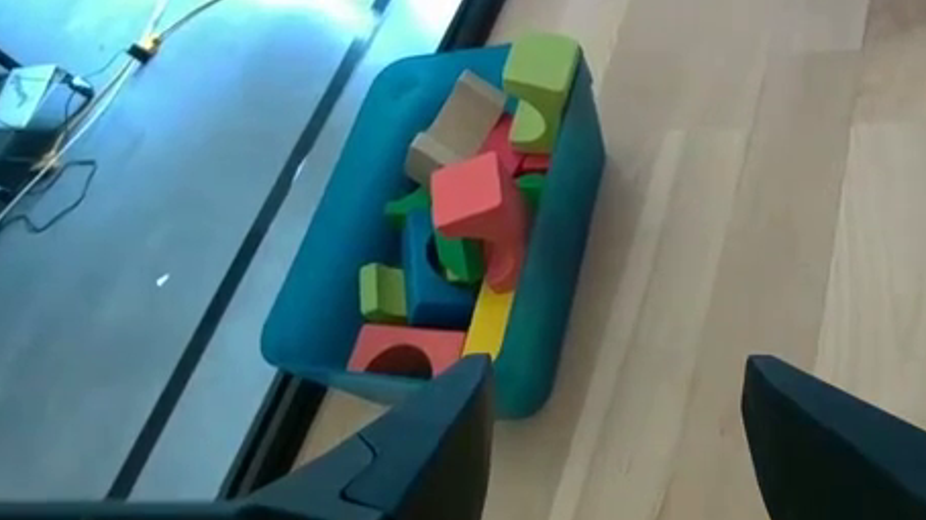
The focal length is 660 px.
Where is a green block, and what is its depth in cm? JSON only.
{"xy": [380, 278], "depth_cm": 34.1}
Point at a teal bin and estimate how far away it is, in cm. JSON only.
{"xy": [353, 237], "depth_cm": 34.7}
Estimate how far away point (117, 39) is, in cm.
284.5
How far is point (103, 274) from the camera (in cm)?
204.8
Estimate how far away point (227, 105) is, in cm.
226.3
